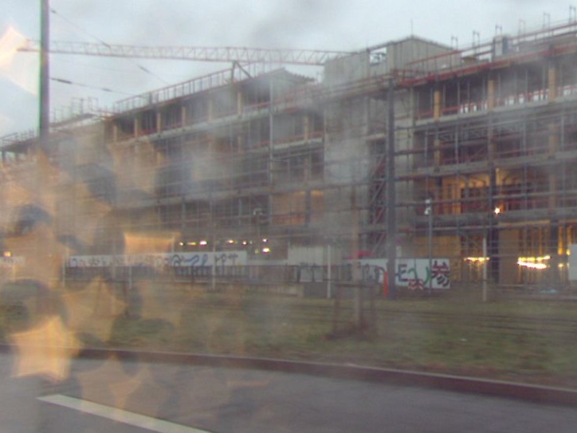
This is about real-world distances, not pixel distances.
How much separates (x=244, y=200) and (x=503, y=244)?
29.6 meters

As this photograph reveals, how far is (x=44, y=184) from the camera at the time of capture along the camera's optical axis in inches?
1057

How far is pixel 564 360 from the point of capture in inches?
460

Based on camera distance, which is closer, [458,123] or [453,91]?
[458,123]

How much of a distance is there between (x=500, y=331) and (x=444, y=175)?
134 ft

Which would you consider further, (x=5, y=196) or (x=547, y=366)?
(x=5, y=196)

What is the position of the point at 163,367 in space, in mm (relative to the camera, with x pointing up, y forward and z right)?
(-2029, 11474, -1650)

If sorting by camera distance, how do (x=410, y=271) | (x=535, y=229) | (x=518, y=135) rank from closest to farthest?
(x=535, y=229)
(x=410, y=271)
(x=518, y=135)

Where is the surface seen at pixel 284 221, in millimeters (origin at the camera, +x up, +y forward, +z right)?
(-433, 78828, -4)

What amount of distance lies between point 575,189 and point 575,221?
651 cm

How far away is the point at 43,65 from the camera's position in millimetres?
27046

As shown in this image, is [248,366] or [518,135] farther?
[518,135]

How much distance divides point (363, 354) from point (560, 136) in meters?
42.4

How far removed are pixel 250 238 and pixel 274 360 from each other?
6695 cm

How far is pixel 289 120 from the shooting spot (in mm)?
78335

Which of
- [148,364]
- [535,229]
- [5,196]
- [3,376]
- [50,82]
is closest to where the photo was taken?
[3,376]

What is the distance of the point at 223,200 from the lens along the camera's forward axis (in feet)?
266

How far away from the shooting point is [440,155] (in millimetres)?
60869

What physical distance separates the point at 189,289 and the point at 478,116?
23805 mm

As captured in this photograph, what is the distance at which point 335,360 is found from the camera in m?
10.7

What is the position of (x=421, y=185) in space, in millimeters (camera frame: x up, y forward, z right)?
(2453, 63464, 10803)

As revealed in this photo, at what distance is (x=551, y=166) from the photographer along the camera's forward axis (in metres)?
50.2

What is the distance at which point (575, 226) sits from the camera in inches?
1906
